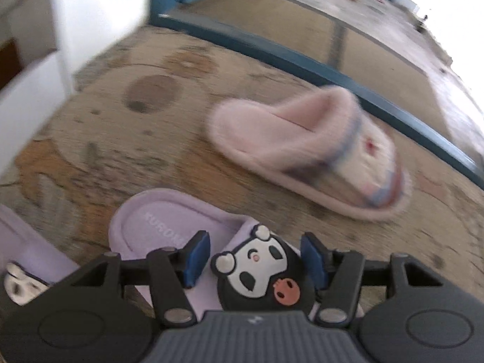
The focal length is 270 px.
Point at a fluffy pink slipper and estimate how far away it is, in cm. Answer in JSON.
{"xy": [315, 144], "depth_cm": 25.4}
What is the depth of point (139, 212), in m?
0.164
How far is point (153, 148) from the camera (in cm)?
28.7
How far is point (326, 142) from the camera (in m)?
0.253
